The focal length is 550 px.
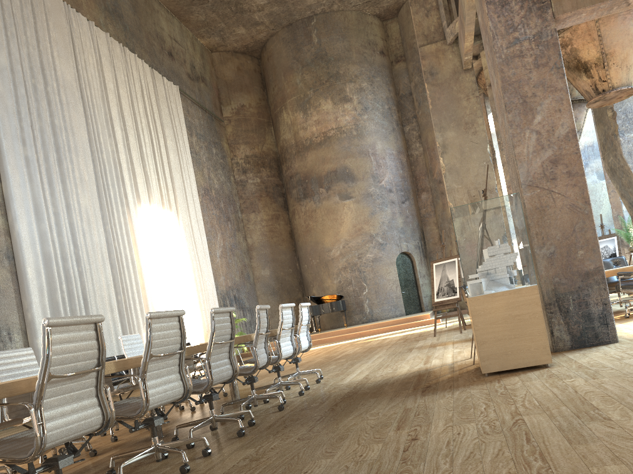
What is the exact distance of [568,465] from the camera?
7.05 ft

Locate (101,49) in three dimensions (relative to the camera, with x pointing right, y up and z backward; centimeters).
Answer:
(-514, 443, -1389)

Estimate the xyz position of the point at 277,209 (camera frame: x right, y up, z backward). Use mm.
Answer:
(-1546, 1064, -21904)

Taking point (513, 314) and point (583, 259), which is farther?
point (583, 259)

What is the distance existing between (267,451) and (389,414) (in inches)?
38.4

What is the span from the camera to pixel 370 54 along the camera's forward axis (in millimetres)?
21170

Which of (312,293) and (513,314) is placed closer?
(513,314)

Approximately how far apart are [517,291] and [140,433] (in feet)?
12.5

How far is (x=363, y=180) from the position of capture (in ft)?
65.8

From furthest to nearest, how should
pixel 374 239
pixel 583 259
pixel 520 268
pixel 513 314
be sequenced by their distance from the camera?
1. pixel 520 268
2. pixel 374 239
3. pixel 583 259
4. pixel 513 314

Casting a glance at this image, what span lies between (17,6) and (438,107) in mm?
8820

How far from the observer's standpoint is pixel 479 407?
3.57 m

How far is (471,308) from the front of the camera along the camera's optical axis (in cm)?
486

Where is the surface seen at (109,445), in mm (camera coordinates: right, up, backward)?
(-1901, -1908, -4854)

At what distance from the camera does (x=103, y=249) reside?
1180 centimetres

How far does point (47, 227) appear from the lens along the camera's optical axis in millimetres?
10231

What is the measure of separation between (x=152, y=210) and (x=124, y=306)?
3.23 metres

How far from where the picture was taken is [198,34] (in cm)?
2070

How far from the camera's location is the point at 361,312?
766 inches

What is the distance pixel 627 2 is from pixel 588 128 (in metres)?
15.8

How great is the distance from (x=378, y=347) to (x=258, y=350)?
6.10 m

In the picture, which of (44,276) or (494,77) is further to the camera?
(44,276)

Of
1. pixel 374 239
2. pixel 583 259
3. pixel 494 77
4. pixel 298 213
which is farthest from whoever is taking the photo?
pixel 298 213
